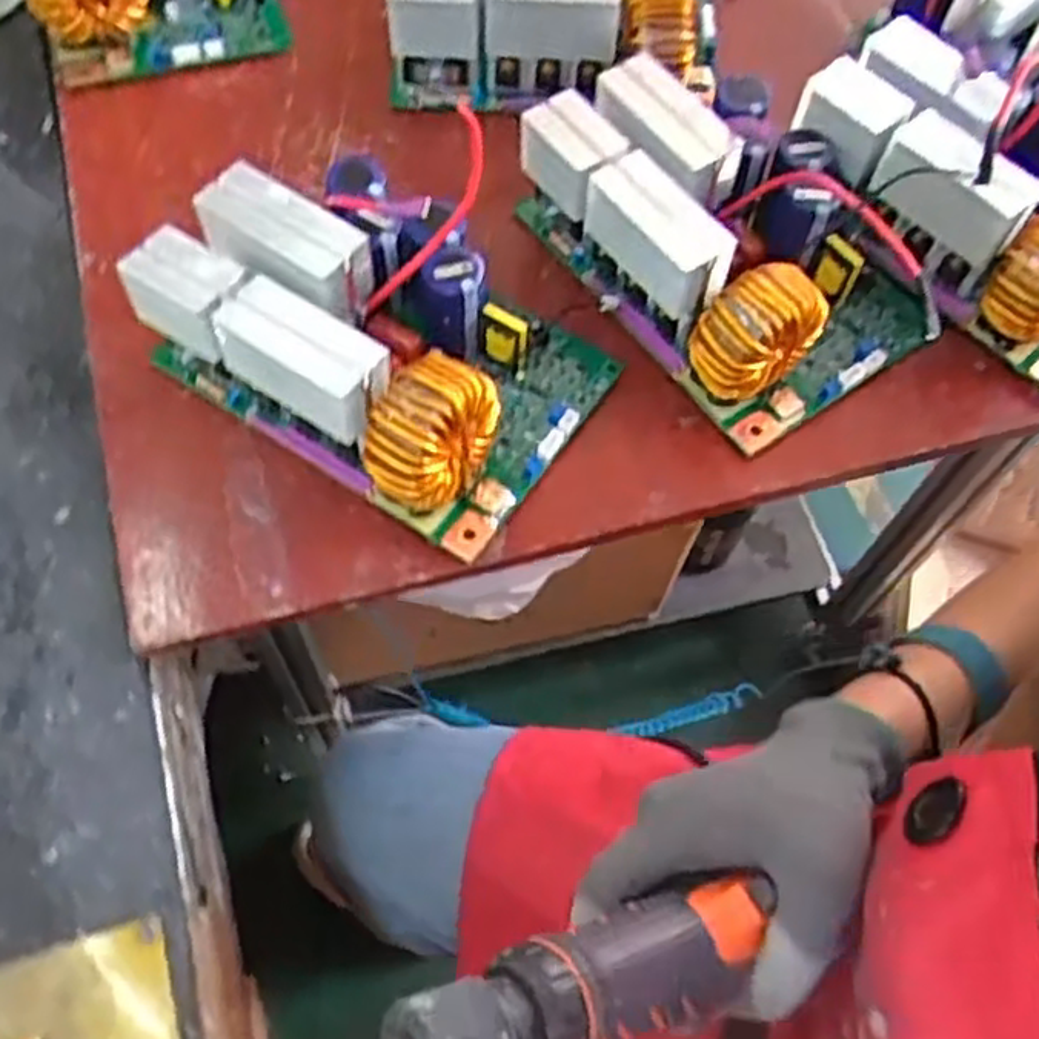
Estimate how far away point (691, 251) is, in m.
0.474
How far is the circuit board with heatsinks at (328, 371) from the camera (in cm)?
47.2
